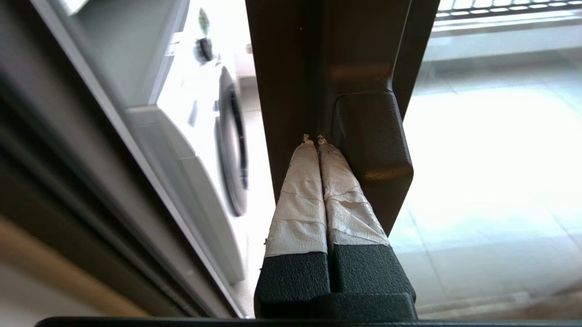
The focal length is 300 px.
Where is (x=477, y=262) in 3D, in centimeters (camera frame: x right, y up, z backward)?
(74.0, -37.6, -119.7)

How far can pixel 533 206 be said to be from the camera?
1353 millimetres

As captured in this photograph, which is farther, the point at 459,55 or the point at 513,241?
the point at 459,55

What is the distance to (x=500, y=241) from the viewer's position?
124.7cm

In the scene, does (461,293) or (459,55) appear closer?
(461,293)

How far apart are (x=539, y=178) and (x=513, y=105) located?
54.4cm

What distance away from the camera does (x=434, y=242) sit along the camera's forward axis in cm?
125.8

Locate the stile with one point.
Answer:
[291, 68]

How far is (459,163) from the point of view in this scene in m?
1.517

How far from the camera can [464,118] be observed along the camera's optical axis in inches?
67.68

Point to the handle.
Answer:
[372, 145]

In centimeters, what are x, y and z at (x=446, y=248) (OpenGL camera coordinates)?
(63.8, -33.1, -124.1)

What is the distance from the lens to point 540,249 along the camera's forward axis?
1.226 meters

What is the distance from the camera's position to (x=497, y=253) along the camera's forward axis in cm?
121.6

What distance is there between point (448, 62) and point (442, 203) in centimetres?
115.9

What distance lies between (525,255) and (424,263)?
0.415 meters

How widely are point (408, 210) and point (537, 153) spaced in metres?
0.833

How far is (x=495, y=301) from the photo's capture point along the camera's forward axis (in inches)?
43.10
